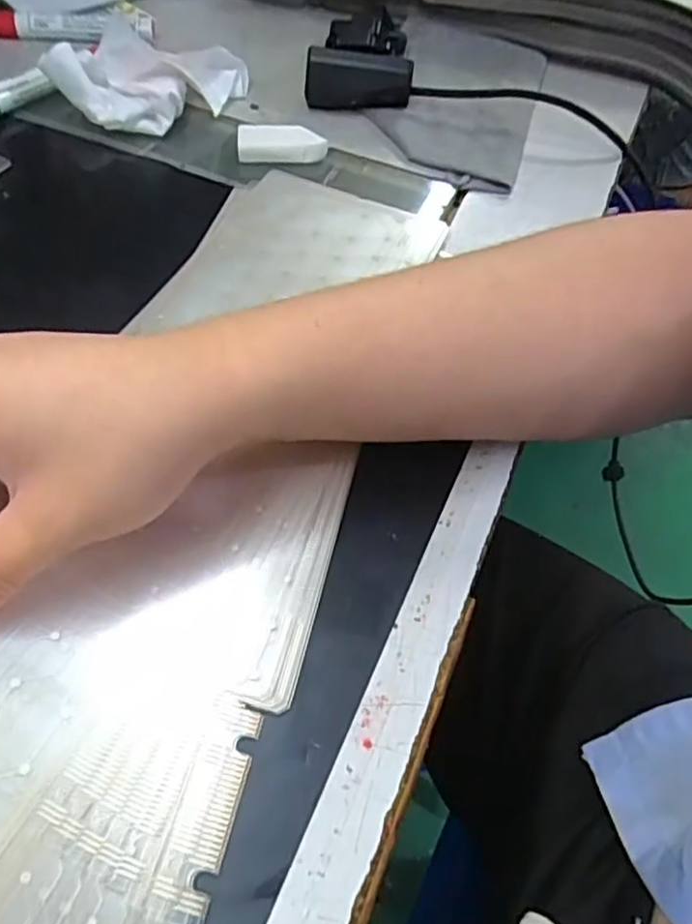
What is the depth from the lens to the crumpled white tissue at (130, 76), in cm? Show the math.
Opposite edges: (44, 54), (225, 106)
Actual span across the line of sight ~ 11.6 cm
Span in pixels = sqrt((225 - 44)**2 + (106 - 54)**2) = 188 px
Focal length ~ 640 px
Depth = focal length * actual span / span in pixels = 640 * 11.6 / 188 = 39.5 cm
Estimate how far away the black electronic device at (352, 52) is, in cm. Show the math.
Opposite edges: (306, 64), (413, 64)
Actual span across the line of sight ~ 6.8 cm
Span in pixels = 413 - 306 = 107 px
Depth = focal length * actual span / span in pixels = 640 * 6.8 / 107 = 40.7 cm
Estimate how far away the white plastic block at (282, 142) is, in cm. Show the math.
Opposite edges: (236, 144), (328, 144)
Actual span across the line of sight ~ 5.6 cm
Span in pixels = 328 - 236 = 92 px
Depth = focal length * actual span / span in pixels = 640 * 5.6 / 92 = 39.0 cm
